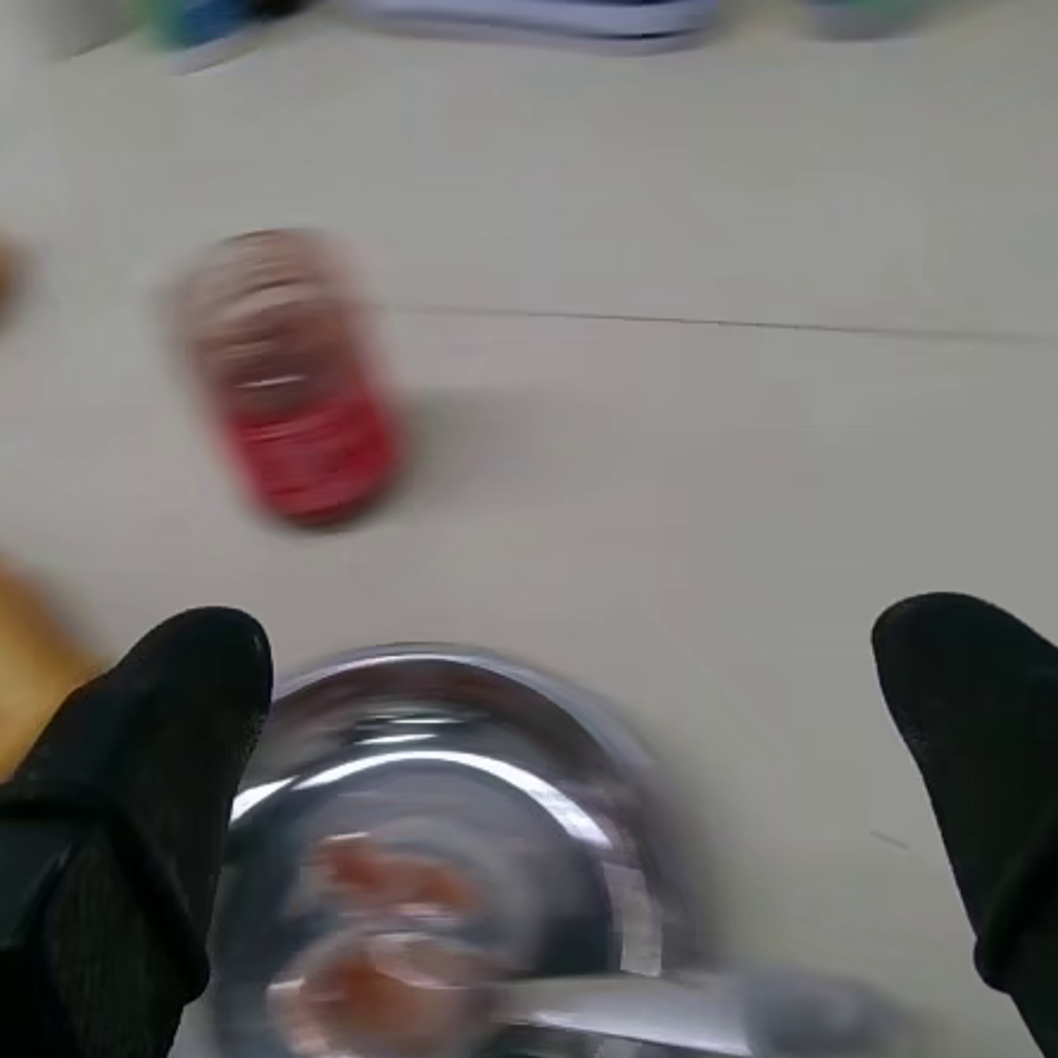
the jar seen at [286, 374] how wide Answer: about 48 millimetres
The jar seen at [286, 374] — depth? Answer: about 263 millimetres
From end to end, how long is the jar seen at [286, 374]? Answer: about 90 millimetres
